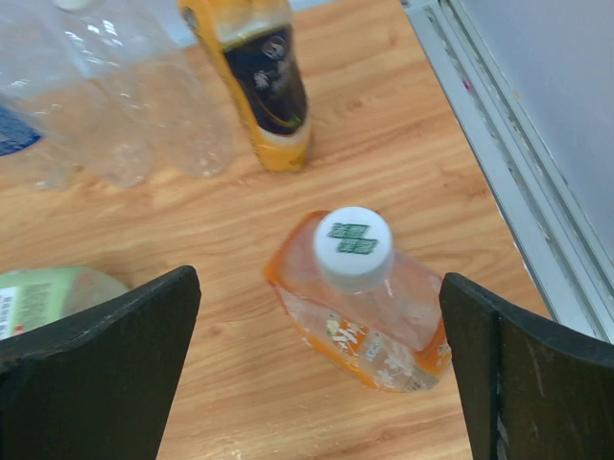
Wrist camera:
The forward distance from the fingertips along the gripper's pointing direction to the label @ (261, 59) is 17cm.
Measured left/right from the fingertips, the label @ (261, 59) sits 4cm to the left.
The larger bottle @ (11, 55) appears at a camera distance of 27cm.
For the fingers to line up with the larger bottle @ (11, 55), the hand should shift 21cm to the left.
